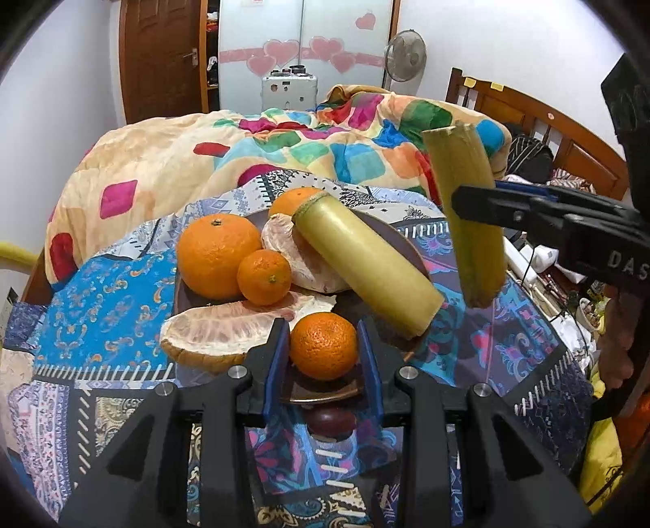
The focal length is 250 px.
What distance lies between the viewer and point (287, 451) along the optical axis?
0.109m

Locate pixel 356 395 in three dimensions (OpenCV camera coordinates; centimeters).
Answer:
(1.9, 8.2, 13.7)

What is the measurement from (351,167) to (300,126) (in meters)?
0.413

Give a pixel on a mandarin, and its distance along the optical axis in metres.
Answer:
[323,345], 0.113 metres

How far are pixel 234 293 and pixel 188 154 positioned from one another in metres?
0.431

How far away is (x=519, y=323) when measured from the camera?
17.4 cm

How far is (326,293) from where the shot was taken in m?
0.177

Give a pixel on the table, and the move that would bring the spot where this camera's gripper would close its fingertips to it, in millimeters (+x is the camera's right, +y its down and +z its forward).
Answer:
[520,345], offset (169, 38, 28)

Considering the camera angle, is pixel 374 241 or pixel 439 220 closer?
pixel 374 241

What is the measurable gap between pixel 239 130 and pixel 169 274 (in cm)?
60.6

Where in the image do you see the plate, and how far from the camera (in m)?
(397,238), 0.220 m

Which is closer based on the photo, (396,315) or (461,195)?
(461,195)

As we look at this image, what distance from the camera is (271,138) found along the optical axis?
582 mm

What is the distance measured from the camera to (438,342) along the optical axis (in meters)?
0.166

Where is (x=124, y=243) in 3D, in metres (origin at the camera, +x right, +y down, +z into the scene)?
(-0.304, -0.028, 0.287)

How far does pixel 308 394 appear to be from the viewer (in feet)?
0.389

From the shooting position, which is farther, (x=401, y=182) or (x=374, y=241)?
(x=401, y=182)

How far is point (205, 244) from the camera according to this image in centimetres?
14.8

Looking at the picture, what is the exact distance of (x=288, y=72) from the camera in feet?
4.313

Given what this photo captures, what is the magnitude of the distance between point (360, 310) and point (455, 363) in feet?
0.272
